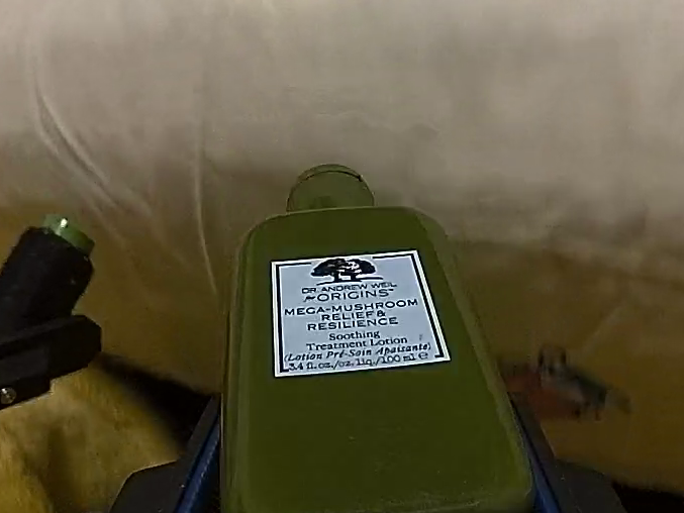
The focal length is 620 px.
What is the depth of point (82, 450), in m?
0.38
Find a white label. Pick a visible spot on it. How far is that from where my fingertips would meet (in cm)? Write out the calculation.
Where the fingertips would meet: at (365, 436), depth ≈ 12.9 cm
White label: at (343, 313), depth ≈ 11.1 cm
Ahead = object depth - fingertip depth = 11.1 - 12.9 = -1.8 cm
Right of the fingertips ≈ -0.4 cm
Down from the fingertips ≈ -2.8 cm
Straight-line distance = √(ahead² + right² + down²) = √((-1.8)² + (-0.4)² + (-2.8)²) = 3.4 cm
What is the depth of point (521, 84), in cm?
14.9
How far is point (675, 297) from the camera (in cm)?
15.6
